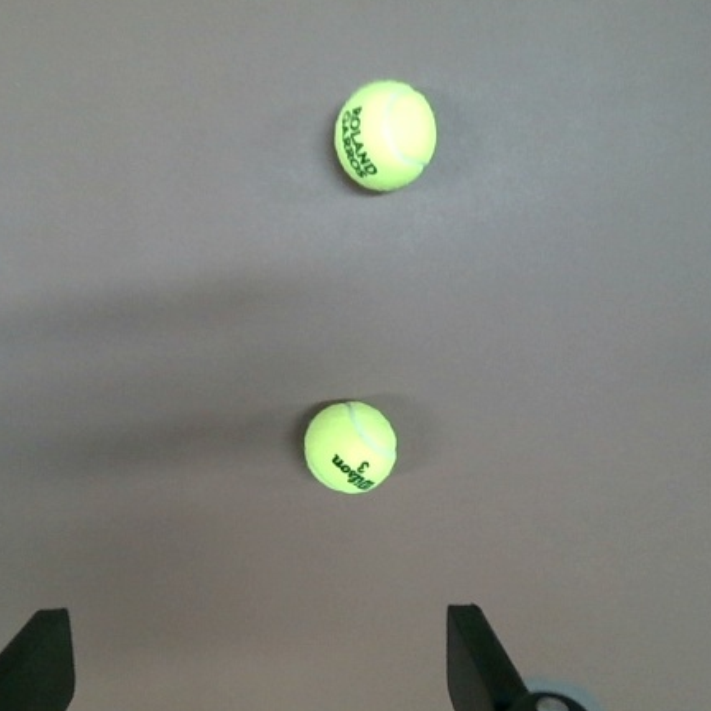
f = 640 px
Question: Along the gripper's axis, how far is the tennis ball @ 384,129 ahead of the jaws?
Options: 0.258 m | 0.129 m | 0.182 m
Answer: 0.258 m

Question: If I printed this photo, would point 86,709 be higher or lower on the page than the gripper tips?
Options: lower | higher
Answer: lower

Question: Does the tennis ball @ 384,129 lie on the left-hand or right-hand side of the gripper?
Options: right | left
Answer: right

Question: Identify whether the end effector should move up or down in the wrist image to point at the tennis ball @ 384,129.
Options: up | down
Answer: up

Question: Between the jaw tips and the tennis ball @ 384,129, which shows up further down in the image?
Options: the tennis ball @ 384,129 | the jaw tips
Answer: the jaw tips

